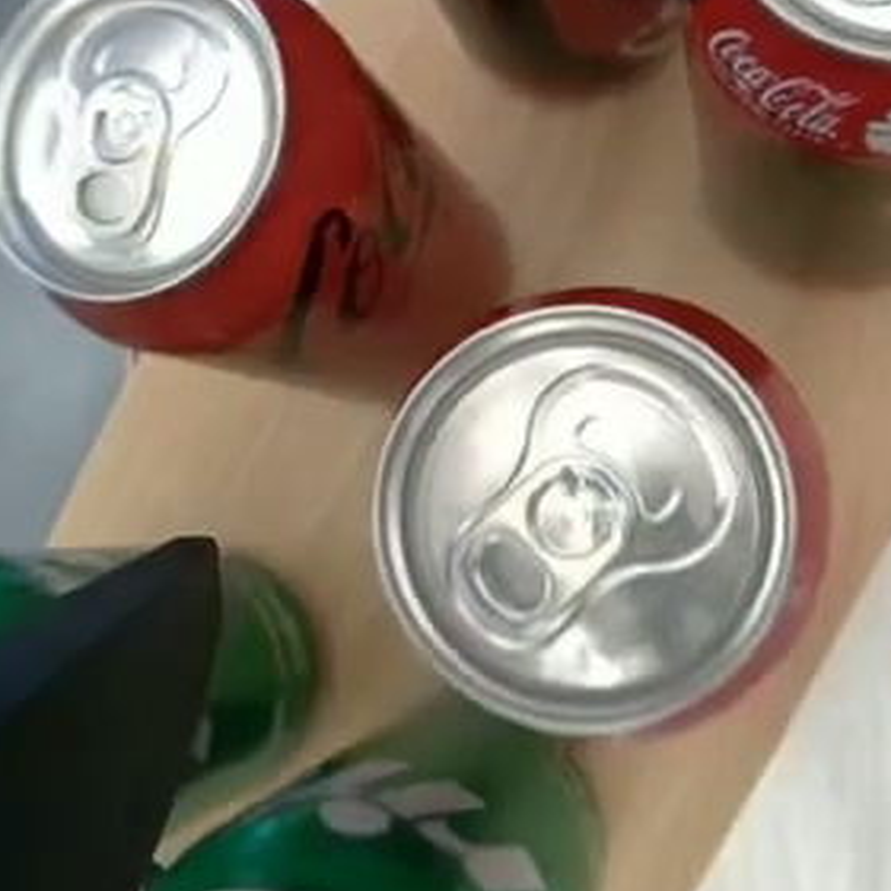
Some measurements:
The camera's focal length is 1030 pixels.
Along the camera's viewing axis, the red can is 13.0 cm out.
The real-world width of the red can is close to 5.4 cm.
